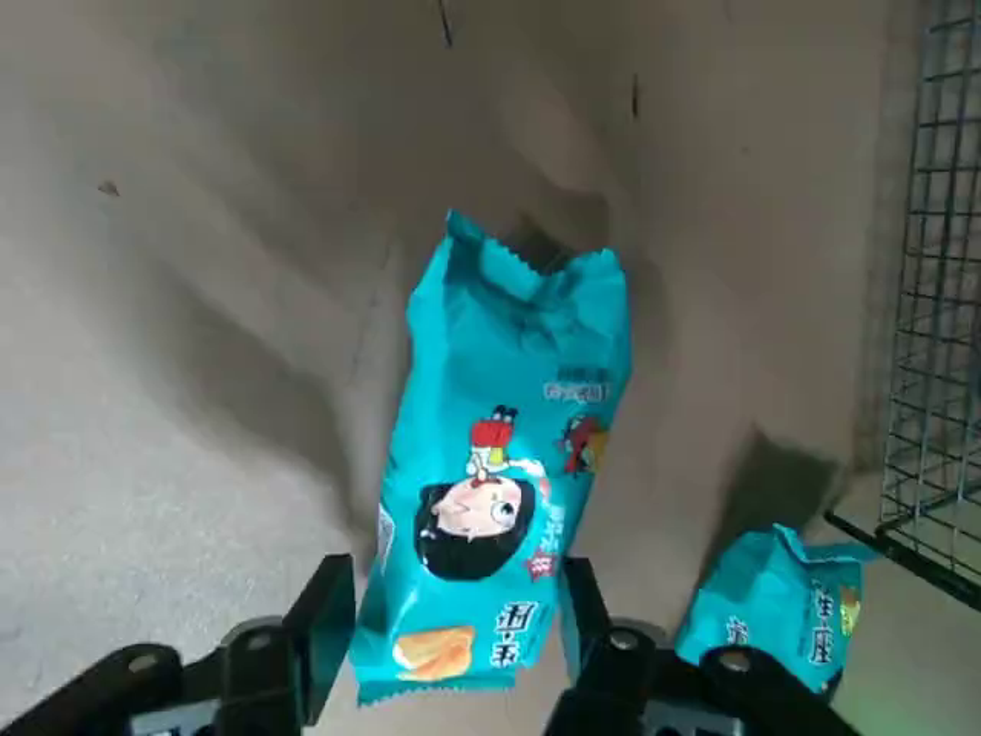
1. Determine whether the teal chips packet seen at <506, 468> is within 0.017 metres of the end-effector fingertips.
no
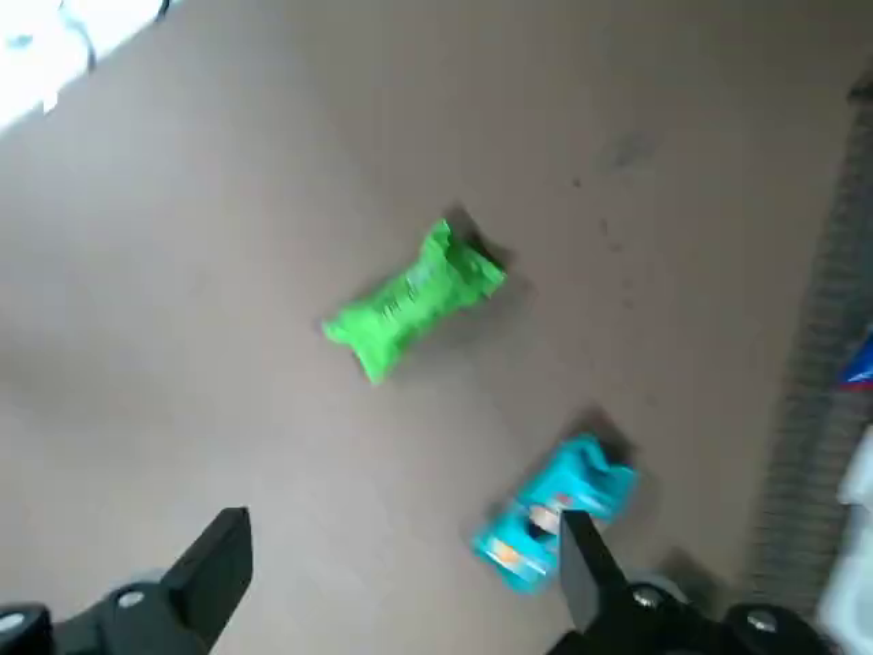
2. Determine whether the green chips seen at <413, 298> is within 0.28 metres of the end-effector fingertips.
yes
